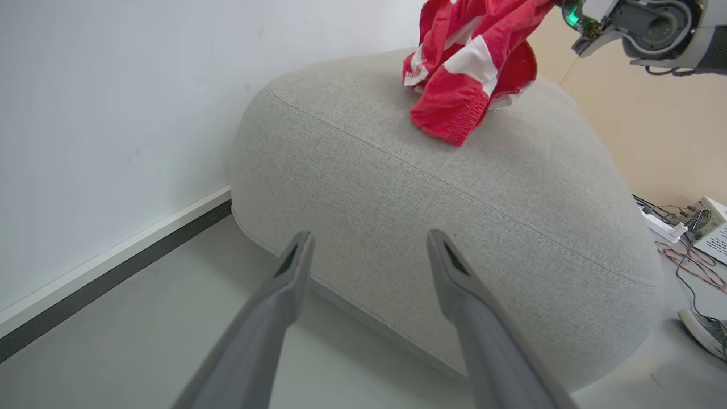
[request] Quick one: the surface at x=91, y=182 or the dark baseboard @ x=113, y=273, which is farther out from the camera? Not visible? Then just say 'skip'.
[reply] the dark baseboard @ x=113, y=273
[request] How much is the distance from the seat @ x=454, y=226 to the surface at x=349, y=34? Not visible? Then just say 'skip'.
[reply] 23.5 in
